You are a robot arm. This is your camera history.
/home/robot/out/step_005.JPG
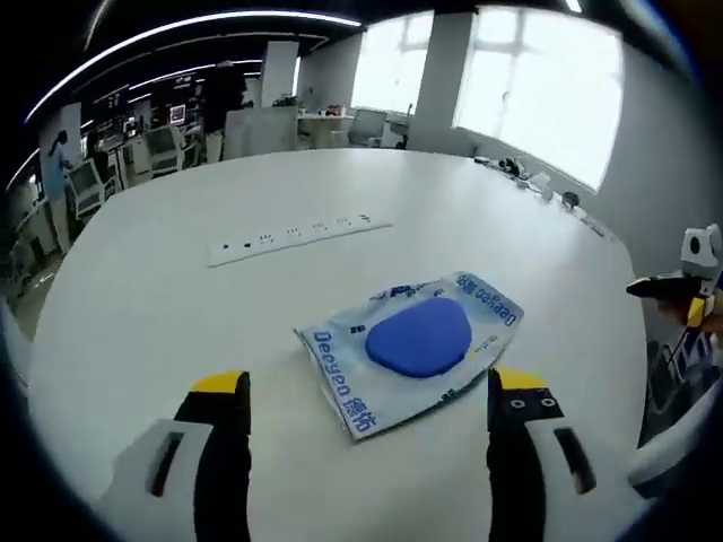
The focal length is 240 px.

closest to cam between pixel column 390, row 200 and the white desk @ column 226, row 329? The white desk @ column 226, row 329.
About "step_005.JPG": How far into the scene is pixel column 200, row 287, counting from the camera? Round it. Around 9 inches.
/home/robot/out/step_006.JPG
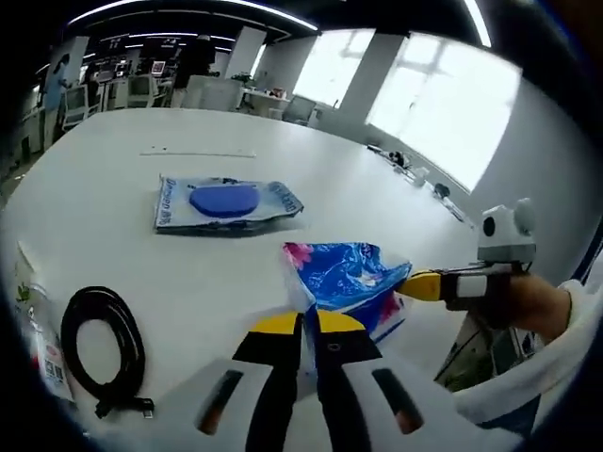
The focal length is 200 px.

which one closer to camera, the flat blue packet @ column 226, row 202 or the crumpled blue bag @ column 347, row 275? The crumpled blue bag.
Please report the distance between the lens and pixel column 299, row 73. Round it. Around 147 inches.
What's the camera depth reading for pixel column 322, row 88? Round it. Around 127 inches.
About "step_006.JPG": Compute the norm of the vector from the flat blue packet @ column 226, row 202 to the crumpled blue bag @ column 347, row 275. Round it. Around 8 inches.
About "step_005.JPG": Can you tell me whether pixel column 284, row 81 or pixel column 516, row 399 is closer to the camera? Pixel column 516, row 399.
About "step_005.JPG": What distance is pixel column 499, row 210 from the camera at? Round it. Around 23 inches.
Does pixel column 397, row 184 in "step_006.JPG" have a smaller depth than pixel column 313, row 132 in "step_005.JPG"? Yes.
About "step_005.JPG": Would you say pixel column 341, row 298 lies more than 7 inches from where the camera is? Yes.
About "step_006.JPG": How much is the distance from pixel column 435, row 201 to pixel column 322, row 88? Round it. Around 134 inches.
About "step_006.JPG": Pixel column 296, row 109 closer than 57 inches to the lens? No.
